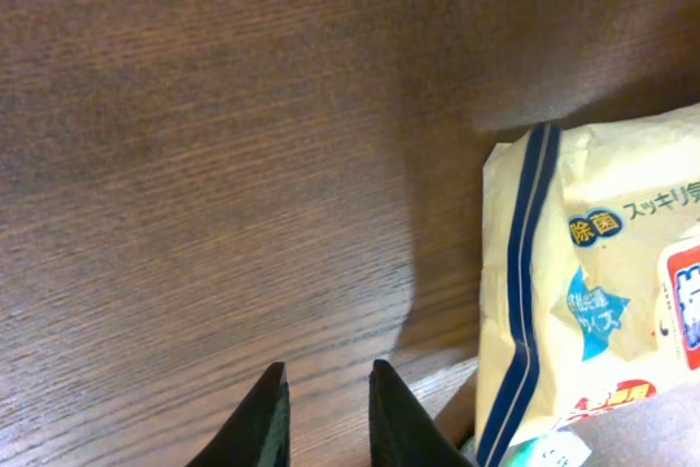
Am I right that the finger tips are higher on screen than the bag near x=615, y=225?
no
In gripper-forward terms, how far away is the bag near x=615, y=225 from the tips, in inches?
2.8 inches
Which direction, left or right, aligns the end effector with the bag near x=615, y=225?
right
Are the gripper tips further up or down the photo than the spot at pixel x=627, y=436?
up
